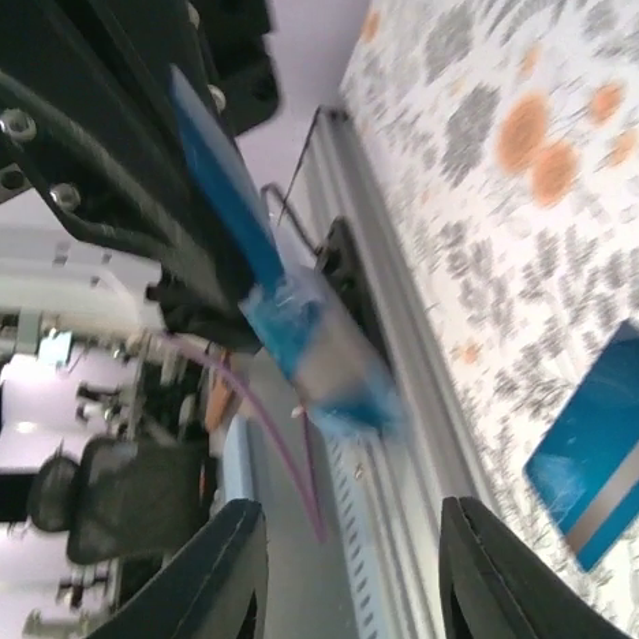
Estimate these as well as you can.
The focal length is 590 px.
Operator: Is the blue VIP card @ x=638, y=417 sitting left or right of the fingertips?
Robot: Right.
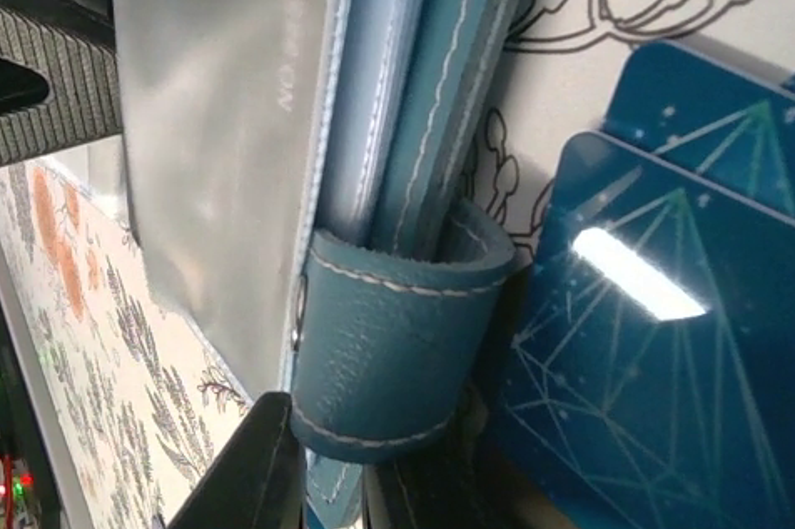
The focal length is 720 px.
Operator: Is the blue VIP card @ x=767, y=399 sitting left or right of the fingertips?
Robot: Right.
